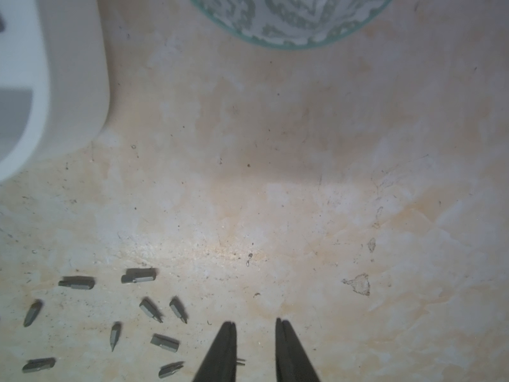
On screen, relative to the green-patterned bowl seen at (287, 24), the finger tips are lower.
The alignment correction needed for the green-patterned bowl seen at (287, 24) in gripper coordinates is 1.1 centimeters to the right and 11.7 centimeters up.
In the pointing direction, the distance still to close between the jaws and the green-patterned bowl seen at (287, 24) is 8.9 centimeters.
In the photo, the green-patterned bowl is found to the right of the gripper.
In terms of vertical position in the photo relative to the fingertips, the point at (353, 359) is further down.
